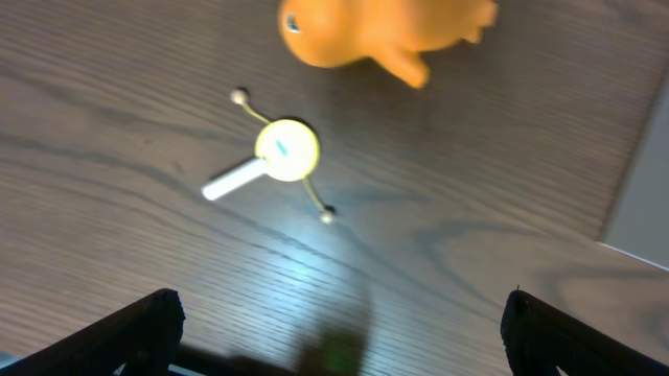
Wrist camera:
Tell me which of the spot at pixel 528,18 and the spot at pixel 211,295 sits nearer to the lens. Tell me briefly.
Going with the spot at pixel 528,18.
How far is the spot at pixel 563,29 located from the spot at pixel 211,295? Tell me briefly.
Close to 0.371 m.
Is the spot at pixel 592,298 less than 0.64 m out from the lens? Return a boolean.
true
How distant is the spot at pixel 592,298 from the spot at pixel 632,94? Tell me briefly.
About 0.173 m, straight-line.
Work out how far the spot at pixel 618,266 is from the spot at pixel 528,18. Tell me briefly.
approx 0.222 m
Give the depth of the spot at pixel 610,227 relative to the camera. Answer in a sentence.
It's roughly 0.280 m from the lens.
